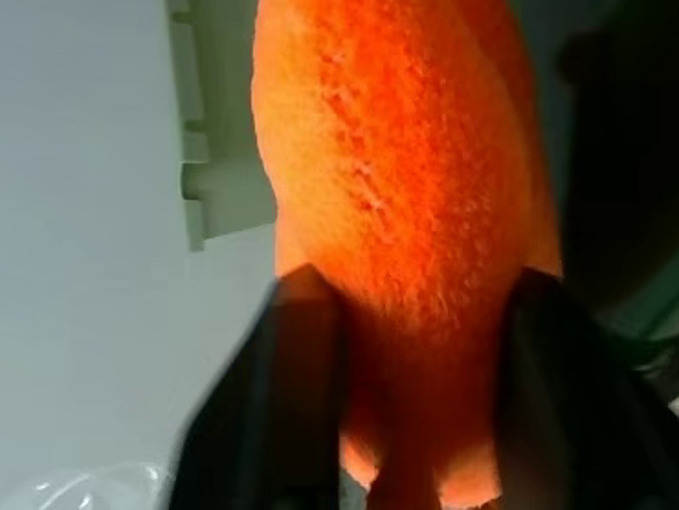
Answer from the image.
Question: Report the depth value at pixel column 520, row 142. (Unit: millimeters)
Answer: 80 mm.

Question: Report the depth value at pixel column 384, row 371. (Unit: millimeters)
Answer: 80 mm.

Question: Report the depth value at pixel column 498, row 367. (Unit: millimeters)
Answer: 82 mm.

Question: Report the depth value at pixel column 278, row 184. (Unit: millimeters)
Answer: 81 mm.

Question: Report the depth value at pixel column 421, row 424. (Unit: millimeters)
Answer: 83 mm.

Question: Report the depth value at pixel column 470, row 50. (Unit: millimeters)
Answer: 74 mm.

